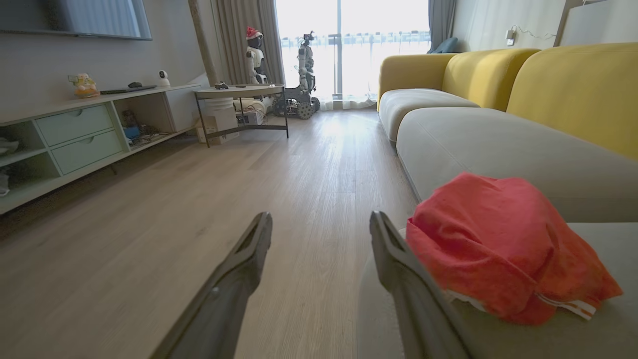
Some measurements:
**Question:** From this vantage point, how far off is the point at (120, 95), in m? Number only.
**Answer:** 1.58

**Question:** What's the distance from my viewpoint to the point at (150, 15), in m? Number only.
**Answer:** 2.26

**Question:** Can you tell if the point at (165, 248) is closer to the camera than the point at (560, 138)?
**Answer:** no

**Question:** How far away from the viewer does the point at (290, 221) sit, in m? Number only.
**Answer:** 1.11

**Question:** Checking: how far is the point at (353, 26) from my camera right now, in m? Number only.
**Answer:** 3.41

